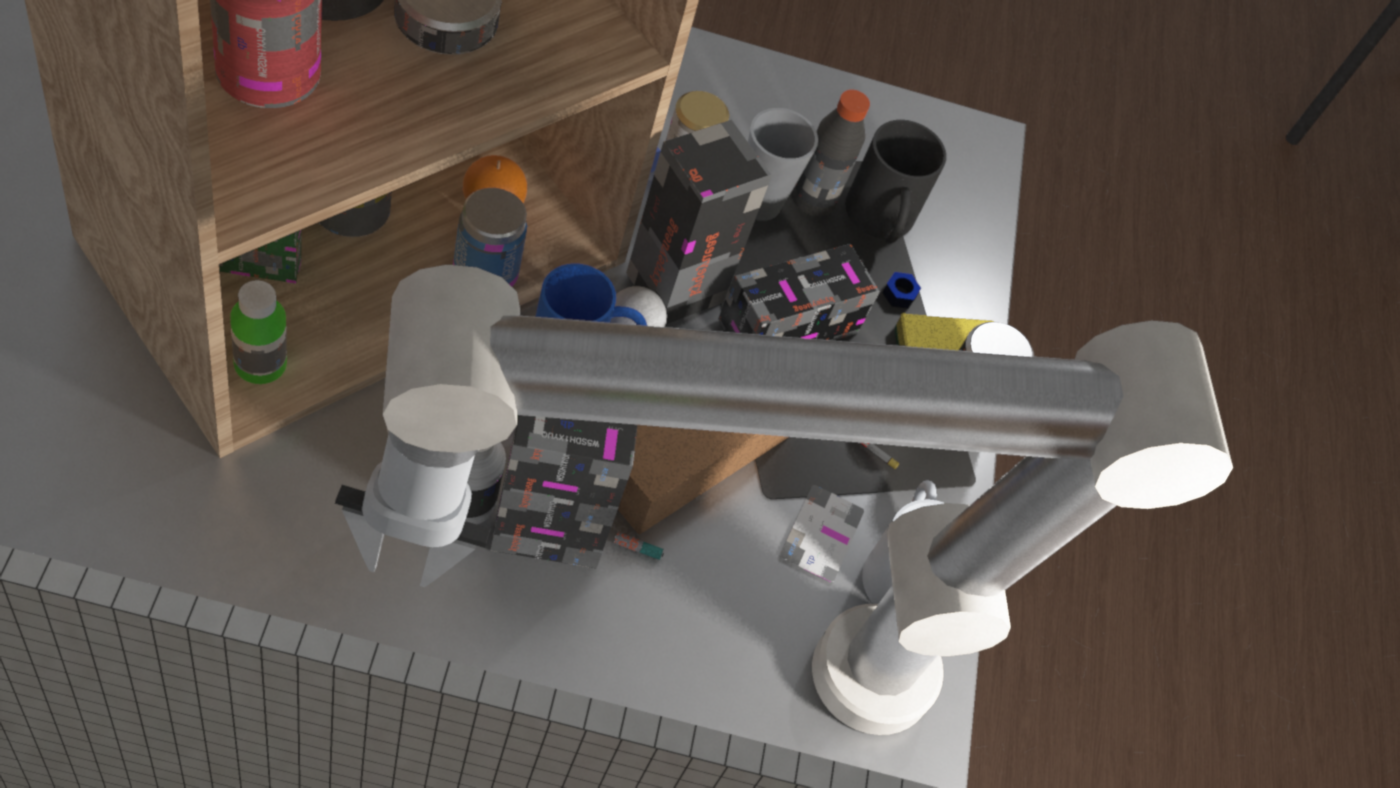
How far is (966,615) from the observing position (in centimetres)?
115.8

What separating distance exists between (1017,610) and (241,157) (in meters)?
1.48

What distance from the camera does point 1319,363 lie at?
269.7 centimetres

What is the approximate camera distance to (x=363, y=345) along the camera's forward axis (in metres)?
1.43

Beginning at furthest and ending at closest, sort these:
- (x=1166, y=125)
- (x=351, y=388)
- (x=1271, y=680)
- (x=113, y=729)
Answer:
1. (x=1166, y=125)
2. (x=1271, y=680)
3. (x=351, y=388)
4. (x=113, y=729)

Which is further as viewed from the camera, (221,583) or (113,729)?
(221,583)

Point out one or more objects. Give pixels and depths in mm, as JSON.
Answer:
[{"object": "battery", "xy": [639, 546], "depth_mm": 1384}]

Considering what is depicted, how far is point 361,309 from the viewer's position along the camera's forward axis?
4.759 ft

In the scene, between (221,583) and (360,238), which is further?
(360,238)

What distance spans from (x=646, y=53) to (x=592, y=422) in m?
0.32

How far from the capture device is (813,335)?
1.53 m

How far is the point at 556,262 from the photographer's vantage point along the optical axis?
1526 millimetres

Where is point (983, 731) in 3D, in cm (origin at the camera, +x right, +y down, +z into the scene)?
(39.7, 47.3, 219.7)

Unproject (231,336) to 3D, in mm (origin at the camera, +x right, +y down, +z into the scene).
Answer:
(-420, -52, 1407)

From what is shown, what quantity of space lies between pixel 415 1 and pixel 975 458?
67.8cm

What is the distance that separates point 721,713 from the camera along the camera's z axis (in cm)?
132.7

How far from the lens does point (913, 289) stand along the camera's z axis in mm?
1594

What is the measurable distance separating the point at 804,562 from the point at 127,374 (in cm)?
62.3
